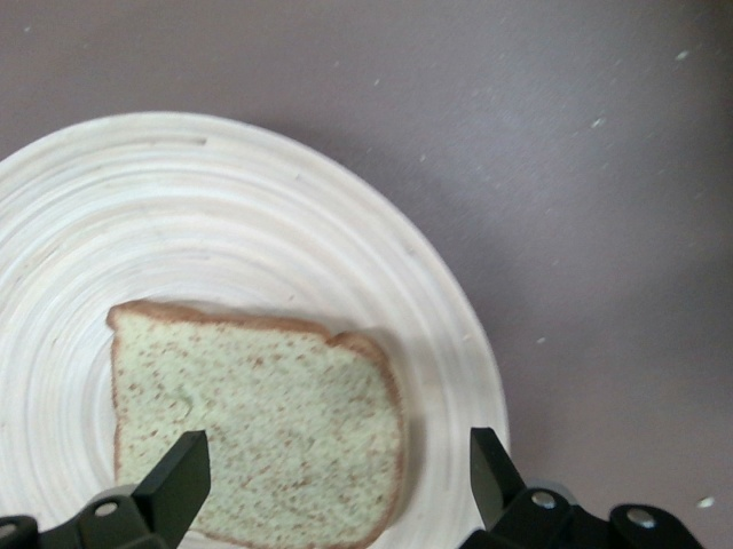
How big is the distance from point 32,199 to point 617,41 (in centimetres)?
28.3

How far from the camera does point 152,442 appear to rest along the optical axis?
205 mm

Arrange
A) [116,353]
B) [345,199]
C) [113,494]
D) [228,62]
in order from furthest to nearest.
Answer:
[228,62] > [116,353] > [345,199] > [113,494]

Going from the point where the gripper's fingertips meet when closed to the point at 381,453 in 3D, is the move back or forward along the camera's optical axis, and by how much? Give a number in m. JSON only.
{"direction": "forward", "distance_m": 0.025}

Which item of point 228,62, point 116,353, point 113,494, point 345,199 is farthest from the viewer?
point 228,62

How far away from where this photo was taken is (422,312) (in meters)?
0.185

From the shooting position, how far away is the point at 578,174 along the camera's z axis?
0.212 metres

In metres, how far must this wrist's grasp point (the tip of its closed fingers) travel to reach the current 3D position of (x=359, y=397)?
0.026

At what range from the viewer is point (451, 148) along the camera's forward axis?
0.218 meters

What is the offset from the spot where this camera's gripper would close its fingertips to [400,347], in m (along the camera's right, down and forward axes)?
(0.024, -0.029, 0.029)

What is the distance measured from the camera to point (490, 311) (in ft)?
0.725

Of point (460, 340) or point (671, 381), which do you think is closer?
point (460, 340)

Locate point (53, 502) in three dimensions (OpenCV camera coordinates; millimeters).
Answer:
(-172, 123, 239)

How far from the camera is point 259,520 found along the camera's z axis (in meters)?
0.203

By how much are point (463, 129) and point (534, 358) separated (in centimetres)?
11.9

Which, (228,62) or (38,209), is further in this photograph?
(228,62)

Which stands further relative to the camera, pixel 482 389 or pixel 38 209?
pixel 38 209

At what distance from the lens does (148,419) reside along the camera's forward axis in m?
0.204

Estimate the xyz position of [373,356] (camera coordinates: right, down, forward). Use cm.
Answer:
(0.2, 3.4, 18.6)

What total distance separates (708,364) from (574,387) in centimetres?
6.4

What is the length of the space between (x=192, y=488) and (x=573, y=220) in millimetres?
195

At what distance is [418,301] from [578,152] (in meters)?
0.110

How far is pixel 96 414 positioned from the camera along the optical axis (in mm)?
230

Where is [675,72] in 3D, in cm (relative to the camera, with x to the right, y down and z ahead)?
(14.3, -9.6, 20.5)

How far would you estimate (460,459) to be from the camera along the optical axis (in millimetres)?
190

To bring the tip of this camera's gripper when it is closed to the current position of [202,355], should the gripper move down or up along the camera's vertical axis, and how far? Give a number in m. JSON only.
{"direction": "up", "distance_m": 0.025}

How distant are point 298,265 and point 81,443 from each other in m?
0.157
